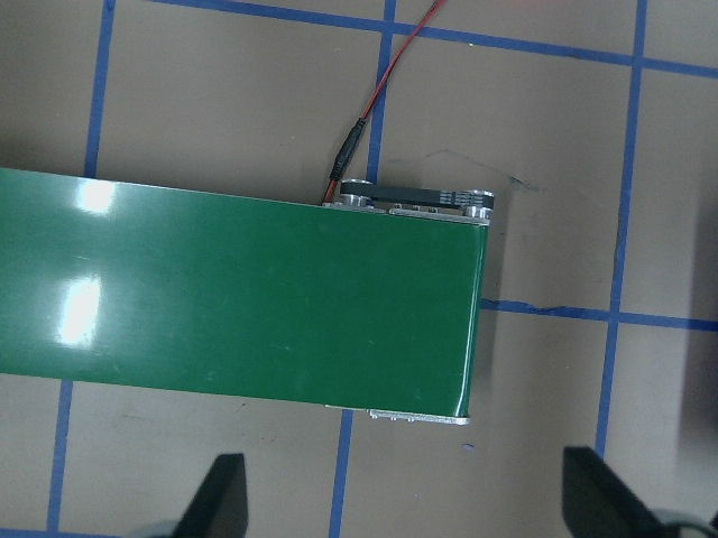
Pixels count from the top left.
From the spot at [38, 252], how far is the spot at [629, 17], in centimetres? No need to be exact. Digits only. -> 55
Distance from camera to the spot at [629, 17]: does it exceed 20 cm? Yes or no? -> yes
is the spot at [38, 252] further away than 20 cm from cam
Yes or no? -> yes
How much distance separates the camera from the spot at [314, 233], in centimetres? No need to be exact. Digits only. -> 40
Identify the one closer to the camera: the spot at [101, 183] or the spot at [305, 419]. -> spot at [101, 183]
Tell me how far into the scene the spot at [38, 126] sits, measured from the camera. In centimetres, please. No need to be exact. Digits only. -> 44
